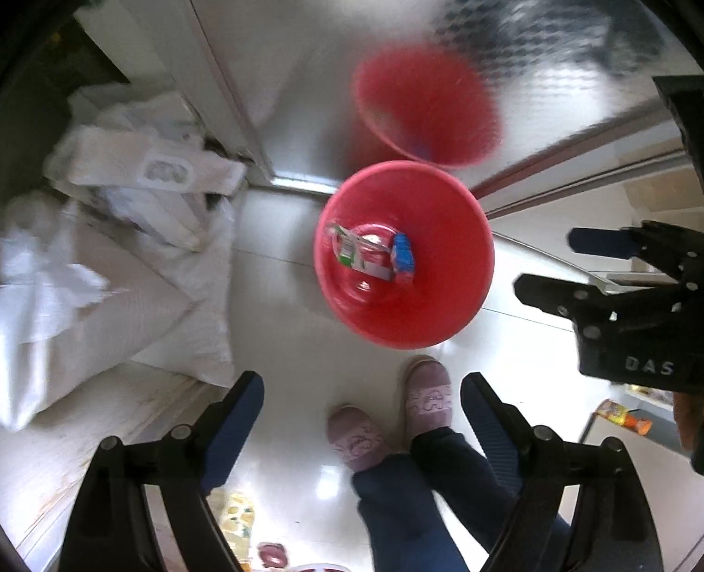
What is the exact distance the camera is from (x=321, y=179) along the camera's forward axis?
16.30 inches

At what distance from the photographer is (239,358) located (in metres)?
0.497

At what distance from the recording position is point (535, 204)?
12.24 inches

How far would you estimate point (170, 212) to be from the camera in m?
0.284

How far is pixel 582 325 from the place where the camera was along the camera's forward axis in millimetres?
80

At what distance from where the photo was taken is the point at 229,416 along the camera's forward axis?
3.12 inches

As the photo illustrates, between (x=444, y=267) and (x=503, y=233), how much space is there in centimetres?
17.8

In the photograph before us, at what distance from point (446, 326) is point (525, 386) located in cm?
45.1

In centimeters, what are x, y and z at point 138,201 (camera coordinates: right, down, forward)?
(-24.1, -9.8, 24.2)

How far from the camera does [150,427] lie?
221mm

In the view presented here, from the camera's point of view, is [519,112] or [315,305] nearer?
[519,112]

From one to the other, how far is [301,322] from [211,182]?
0.973 ft

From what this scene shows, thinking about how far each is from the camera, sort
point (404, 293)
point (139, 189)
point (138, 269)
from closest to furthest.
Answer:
1. point (139, 189)
2. point (138, 269)
3. point (404, 293)

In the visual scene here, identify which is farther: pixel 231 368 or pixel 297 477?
pixel 297 477

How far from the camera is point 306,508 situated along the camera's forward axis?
1.735ft

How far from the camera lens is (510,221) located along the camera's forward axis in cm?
40.9

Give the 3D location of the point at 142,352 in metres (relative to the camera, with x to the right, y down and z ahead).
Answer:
(-0.297, 0.090, 0.310)

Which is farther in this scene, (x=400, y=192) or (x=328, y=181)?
(x=328, y=181)

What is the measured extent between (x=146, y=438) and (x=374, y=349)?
42.1 centimetres

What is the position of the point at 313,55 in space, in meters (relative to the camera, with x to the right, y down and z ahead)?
(-0.028, -0.160, 0.147)

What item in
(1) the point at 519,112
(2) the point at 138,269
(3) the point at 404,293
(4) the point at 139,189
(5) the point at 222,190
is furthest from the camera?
(3) the point at 404,293

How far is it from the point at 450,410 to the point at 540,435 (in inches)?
20.74

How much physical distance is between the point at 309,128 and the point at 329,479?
660 millimetres
